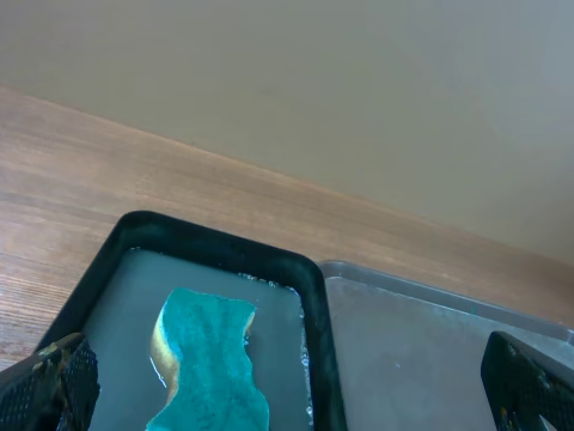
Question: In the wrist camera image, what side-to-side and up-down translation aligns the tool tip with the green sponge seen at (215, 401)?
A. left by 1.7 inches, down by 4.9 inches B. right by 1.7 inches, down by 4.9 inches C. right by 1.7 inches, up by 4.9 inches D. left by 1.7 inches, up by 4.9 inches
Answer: A

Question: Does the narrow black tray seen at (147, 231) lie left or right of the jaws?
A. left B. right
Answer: A

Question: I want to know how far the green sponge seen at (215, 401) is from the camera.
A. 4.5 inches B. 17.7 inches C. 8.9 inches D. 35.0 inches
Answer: C

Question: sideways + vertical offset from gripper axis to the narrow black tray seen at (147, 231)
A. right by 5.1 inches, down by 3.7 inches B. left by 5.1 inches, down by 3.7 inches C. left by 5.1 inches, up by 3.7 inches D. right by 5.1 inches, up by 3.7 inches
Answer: B

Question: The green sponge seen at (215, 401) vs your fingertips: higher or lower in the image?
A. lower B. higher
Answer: A

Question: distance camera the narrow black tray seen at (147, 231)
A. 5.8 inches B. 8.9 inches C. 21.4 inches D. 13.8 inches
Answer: D

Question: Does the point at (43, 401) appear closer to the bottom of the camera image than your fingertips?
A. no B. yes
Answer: B

